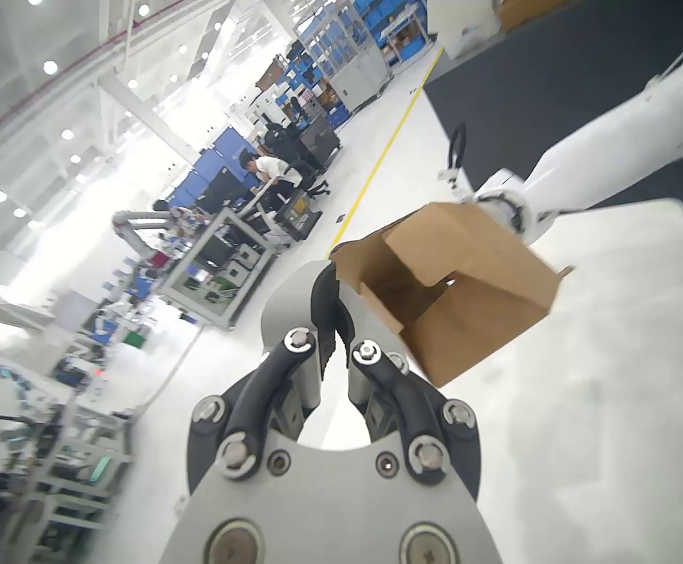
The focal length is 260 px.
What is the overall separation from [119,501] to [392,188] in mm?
4420

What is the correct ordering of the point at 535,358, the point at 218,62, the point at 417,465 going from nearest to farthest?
1. the point at 417,465
2. the point at 535,358
3. the point at 218,62

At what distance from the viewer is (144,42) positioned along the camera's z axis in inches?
200.63

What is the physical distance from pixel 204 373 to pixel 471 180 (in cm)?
310.8

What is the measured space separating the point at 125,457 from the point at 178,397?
0.880m

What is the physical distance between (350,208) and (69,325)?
7.562 m

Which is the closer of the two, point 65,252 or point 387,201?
point 387,201

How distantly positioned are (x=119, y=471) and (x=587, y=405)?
454.2 cm

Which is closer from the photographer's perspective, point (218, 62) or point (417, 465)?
point (417, 465)

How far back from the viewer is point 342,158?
424.2 centimetres

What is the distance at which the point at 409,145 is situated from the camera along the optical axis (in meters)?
2.847

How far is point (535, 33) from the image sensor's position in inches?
25.28

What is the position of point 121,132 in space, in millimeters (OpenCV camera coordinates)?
(-5546, -3988, 6256)

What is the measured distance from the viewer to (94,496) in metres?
2.619

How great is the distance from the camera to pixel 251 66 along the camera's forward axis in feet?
22.956

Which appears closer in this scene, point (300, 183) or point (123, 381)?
point (300, 183)

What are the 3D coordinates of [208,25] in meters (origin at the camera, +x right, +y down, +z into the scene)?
(-3.330, -6.932, 6.255)

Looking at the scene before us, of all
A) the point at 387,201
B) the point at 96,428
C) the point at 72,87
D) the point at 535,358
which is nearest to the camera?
the point at 535,358

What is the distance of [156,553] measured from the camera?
5.543ft

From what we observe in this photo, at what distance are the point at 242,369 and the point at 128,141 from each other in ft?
24.859

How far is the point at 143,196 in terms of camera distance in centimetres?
661.8

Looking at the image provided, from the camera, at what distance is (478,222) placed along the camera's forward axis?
0.538 feet

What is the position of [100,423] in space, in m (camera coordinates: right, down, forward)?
(-3.211, 1.900, 3.274)
